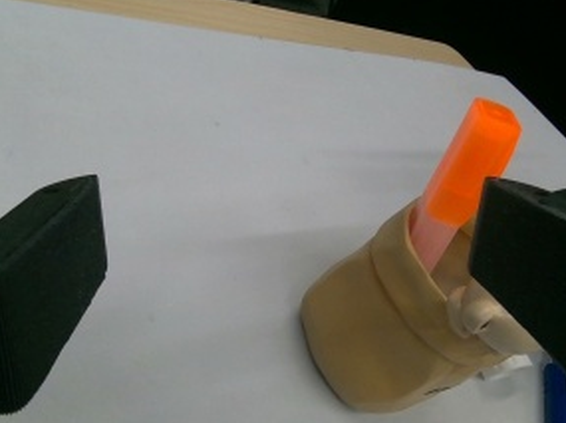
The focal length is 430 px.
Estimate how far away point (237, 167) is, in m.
0.264
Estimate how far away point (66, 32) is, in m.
0.281
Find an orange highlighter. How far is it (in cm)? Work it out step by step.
Pixel: (477, 155)
Opposite edges: (420, 260), (503, 108)
Span in pixels = sqrt((503 - 420)**2 + (260 - 108)**2) = 173 px
True span ~ 6.0 cm
Distance = focal length * true span / span in pixels = 430 * 6.0 / 173 = 14.9 cm
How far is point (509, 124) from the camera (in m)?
0.136
